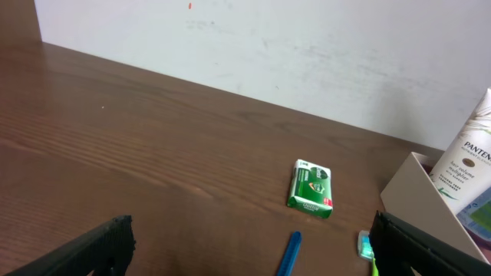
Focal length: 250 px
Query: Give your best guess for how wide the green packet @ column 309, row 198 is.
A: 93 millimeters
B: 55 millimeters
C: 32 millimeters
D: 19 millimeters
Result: B
